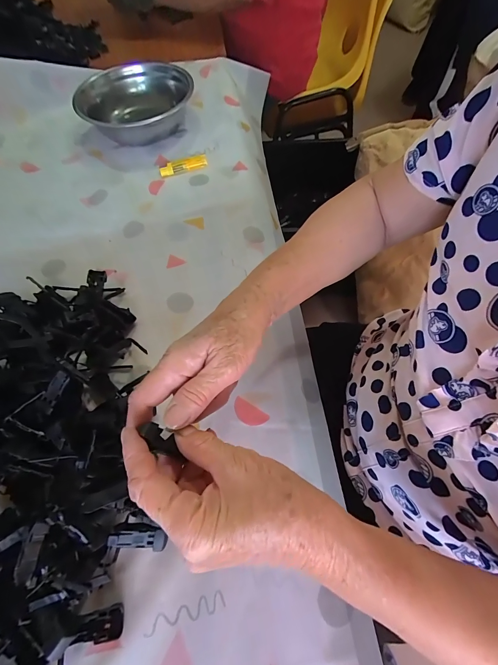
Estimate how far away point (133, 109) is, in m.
0.542
